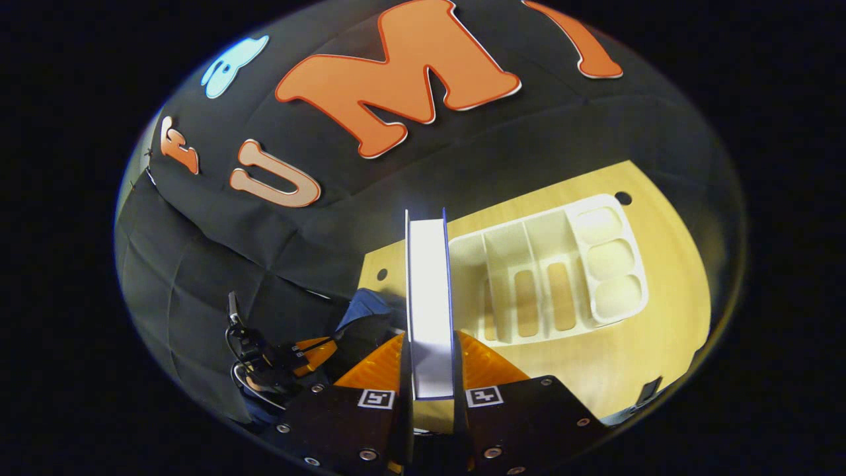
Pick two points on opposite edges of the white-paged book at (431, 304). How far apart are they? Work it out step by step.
True size: about 3.0 cm
Edges: (406, 306), (451, 303)
Apparent size = sqrt((451 - 406)^2 + (306 - 303)^2) = 45 px
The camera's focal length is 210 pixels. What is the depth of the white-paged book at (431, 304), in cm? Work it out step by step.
Distance = focal length * true size / apparent size = 210 * 3.0 / 45 = 14.0 cm
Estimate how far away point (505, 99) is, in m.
0.28
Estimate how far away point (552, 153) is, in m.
0.40
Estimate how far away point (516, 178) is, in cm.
50.1
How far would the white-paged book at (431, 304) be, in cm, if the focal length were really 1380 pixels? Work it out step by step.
Distance = focal length * true size / apparent size = 1380 * 3.0 / 45 = 92.0 cm
